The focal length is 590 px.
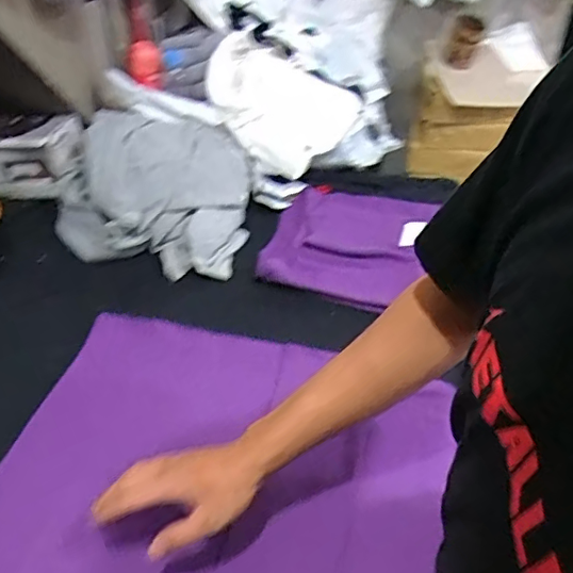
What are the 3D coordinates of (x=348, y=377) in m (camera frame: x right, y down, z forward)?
(0.059, 0.087, 0.563)

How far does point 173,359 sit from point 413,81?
1241 mm

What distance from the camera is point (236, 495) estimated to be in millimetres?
555

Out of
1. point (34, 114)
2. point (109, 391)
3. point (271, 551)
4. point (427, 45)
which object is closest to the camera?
point (271, 551)

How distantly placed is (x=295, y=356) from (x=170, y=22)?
34.44 inches

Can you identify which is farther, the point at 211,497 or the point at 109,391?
the point at 109,391

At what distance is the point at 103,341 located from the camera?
2.683ft

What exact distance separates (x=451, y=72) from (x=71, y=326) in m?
1.077

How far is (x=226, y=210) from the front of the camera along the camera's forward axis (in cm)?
99.3

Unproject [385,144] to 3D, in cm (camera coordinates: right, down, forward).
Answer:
(20.1, -29.1, 121.2)

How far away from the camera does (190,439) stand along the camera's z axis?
0.729m

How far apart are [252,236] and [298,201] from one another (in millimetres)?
129

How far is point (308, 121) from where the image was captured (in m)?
1.144

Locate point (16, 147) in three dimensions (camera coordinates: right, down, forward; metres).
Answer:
(-0.479, -0.246, 1.052)

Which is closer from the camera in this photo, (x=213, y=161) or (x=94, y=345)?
(x=94, y=345)

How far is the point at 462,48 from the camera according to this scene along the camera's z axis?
4.826 feet

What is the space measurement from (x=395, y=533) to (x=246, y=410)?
0.765 ft

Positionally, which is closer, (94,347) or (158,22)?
(94,347)

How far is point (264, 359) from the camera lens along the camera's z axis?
2.576 ft

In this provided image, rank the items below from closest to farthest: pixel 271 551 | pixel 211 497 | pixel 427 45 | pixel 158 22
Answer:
pixel 211 497
pixel 271 551
pixel 158 22
pixel 427 45

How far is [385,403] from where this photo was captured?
1.861ft

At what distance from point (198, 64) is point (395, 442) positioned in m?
0.854

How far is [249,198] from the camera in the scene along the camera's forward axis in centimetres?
107.9
